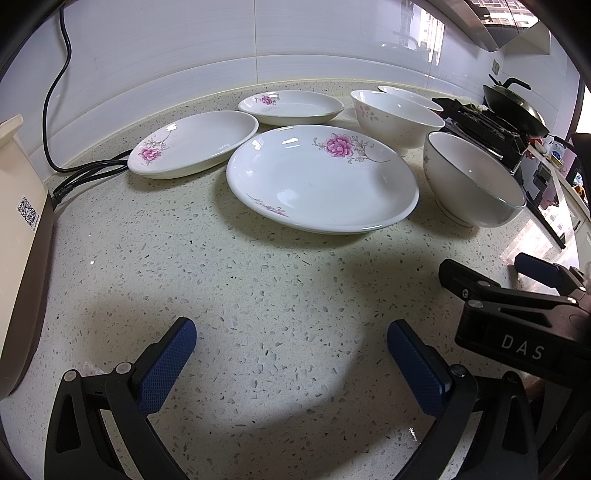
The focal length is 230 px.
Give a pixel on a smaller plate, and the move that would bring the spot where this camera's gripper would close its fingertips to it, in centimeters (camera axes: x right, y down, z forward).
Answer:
(191, 143), offset (-12.5, -17.5, 11.4)

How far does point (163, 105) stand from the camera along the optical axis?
0.806 ft

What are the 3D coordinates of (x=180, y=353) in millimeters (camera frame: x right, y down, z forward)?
(-49, 44, 87)

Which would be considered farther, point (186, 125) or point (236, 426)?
point (186, 125)

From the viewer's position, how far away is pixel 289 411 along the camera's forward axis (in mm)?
89

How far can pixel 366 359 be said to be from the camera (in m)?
0.104

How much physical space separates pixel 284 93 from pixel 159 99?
20.7 centimetres

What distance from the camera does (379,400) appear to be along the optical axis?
3.57 inches

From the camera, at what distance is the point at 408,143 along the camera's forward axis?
19.6cm

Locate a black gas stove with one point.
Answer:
(480, 122)

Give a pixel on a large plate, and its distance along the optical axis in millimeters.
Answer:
(321, 177), 193 millimeters

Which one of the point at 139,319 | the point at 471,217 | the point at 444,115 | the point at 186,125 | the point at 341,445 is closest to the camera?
the point at 341,445

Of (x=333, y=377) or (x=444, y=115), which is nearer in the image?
(x=333, y=377)

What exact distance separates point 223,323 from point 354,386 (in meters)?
0.076

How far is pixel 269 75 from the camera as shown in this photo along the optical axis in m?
0.300

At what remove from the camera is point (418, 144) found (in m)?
0.196

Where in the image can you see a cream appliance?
(19, 240)

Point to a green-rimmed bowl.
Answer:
(473,180)

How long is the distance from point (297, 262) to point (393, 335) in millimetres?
71

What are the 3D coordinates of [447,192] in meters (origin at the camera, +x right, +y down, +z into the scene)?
(0.125, -0.050, 0.147)

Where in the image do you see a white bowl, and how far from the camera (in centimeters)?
(397, 118), 17.0 centimeters

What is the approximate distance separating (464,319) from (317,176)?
0.163m

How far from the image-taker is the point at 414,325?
0.114 m
